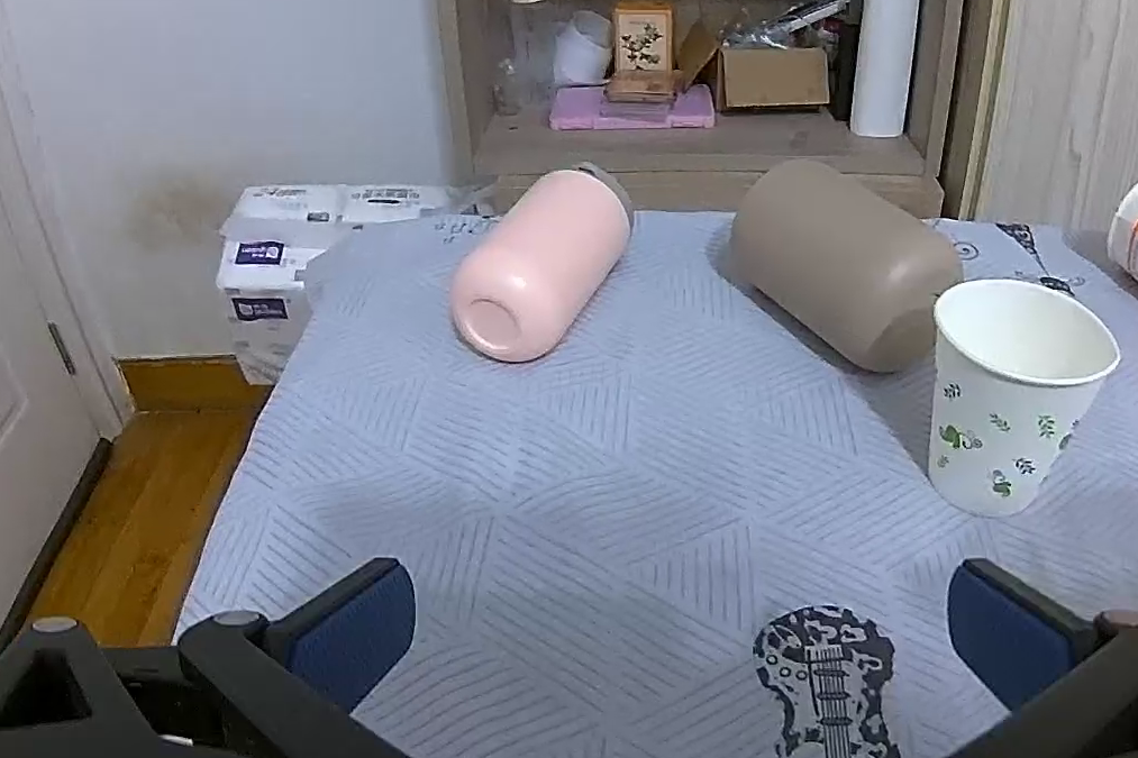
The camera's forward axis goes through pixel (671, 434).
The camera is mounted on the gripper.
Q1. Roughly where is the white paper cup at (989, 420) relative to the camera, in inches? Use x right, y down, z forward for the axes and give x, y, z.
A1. 4.7, 0.7, 11.8

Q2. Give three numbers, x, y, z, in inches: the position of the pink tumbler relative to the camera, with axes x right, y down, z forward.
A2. -2.7, -1.5, 14.8

